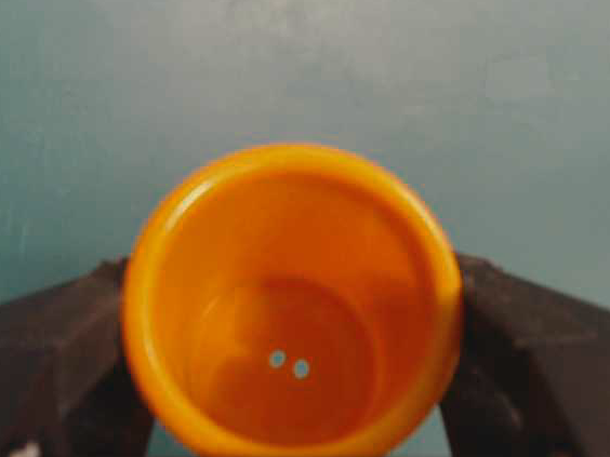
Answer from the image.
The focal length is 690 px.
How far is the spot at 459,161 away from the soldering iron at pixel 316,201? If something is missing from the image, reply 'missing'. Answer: missing
Which of the cup at pixel 291,301 and the spot at 134,45 is the camera farther from? If something is missing from the image, reply 'missing'. Answer: the spot at 134,45
Between the spot at 21,17 and the spot at 148,268, what's closest to the camera? Answer: the spot at 148,268
